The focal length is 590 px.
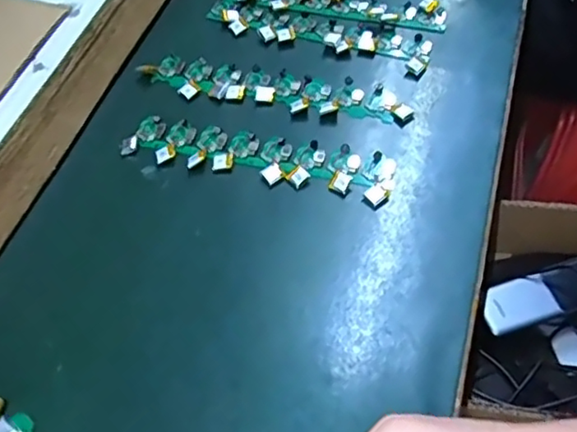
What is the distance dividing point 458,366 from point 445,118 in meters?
0.213

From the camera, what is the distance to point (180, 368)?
39.3 centimetres

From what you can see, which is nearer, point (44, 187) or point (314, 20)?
point (44, 187)

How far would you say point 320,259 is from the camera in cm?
43.2

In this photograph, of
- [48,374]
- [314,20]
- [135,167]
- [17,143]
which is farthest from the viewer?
[314,20]

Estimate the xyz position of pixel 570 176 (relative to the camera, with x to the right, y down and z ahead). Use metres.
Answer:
(0.431, -0.060, 0.900)

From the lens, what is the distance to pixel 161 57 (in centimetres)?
55.8

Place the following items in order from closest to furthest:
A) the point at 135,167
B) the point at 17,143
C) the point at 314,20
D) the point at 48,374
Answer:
the point at 48,374
the point at 17,143
the point at 135,167
the point at 314,20

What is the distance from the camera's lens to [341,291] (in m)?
0.417

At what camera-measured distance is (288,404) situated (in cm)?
37.7

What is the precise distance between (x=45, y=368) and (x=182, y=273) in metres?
0.111

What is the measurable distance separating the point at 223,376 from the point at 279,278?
8.0 cm

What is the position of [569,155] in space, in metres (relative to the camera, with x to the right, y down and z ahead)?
(0.422, -0.091, 0.887)

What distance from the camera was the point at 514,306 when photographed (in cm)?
58.8

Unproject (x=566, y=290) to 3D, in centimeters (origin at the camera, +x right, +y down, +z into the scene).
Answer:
(28.1, 7.5, 59.5)

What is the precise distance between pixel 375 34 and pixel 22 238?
35.5cm

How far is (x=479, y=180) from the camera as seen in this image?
45.7 cm

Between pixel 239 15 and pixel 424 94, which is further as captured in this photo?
pixel 239 15

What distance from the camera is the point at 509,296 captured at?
59.5cm

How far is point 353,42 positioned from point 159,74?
0.605 feet

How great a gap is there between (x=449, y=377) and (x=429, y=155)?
0.591 ft

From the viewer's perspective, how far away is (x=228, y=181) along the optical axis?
0.477 m

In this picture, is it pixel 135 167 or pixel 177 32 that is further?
pixel 177 32
